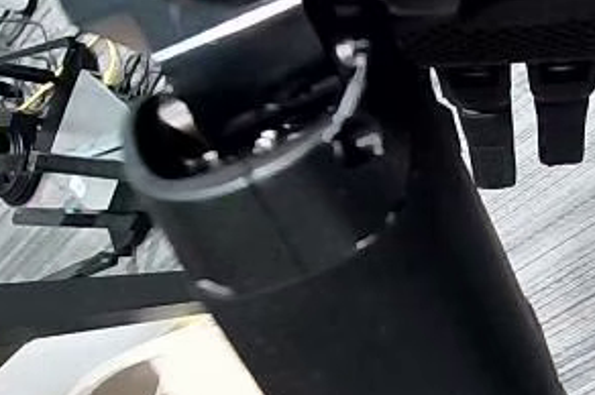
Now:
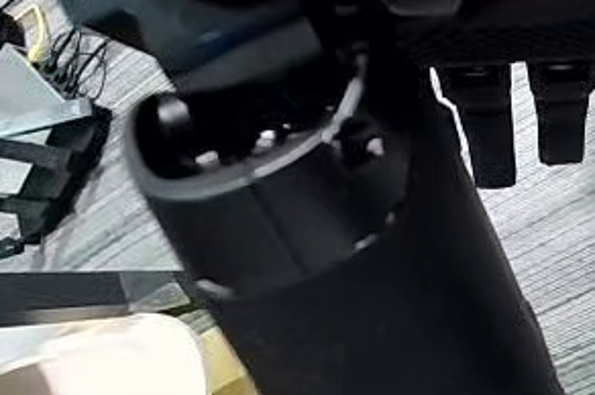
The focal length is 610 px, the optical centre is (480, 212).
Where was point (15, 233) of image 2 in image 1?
[108, 246]
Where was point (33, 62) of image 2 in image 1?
[108, 85]
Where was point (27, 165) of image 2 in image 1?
[113, 182]
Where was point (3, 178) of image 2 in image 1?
[92, 195]
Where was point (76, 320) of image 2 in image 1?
[180, 316]
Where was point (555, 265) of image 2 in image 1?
out of view
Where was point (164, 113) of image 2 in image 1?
on the gripper
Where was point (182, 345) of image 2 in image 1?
hidden
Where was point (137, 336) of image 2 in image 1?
hidden
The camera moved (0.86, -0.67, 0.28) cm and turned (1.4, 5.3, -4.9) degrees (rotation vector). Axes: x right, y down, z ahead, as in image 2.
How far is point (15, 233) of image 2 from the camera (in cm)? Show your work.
In image 1: (108, 246)
Lens distortion: small
Corrected for the turn = (108, 246) rotated by (-1.4, -5.3, 4.9) degrees = (23, 227)
Disparity in x = 23 - 15 = 8 px, too small to triangulate
Estimated depth ≈ 85.1 cm
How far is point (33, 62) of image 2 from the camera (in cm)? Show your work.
In image 1: (108, 85)
Lens distortion: small
Corrected for the turn = (108, 85) rotated by (-1.4, -5.3, 4.9) degrees = (41, 57)
Disparity in x = 41 - 33 = 8 px, too small to triangulate
Estimated depth ≈ 86.7 cm
